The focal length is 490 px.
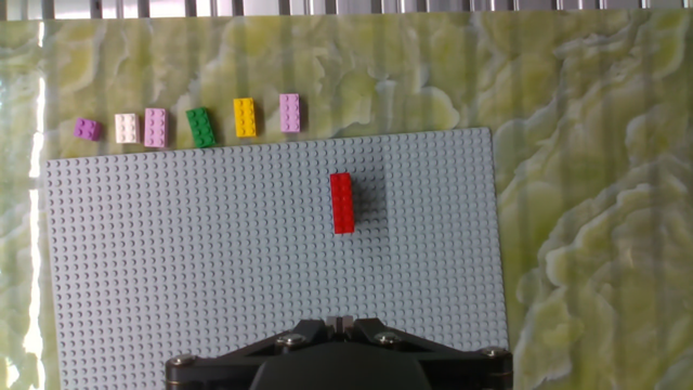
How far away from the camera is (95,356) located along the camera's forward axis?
0.411 meters

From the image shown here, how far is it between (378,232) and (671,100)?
0.287 m

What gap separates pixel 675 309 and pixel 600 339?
73 mm

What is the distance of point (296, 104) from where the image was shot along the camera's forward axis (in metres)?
0.415

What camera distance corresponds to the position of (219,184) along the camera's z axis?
41.7 cm

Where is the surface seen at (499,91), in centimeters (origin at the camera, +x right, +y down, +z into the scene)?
(13.2, -8.7, 43.1)

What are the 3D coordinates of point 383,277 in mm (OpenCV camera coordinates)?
(30, 75, 422)

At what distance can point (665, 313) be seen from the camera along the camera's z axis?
43.6 cm

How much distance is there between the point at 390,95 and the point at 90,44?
0.258 metres

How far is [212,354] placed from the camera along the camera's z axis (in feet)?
1.357

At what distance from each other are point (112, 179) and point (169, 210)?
2.13 inches

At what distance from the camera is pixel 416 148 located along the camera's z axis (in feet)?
1.391

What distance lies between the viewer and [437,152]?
42.5cm

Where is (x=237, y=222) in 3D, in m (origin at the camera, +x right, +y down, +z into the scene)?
(-0.096, 0.027, 0.417)

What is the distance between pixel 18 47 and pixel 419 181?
1.173ft

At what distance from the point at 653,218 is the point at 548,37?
7.29 inches

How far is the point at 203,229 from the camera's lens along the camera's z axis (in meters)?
0.416

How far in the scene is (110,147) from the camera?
1.364 feet
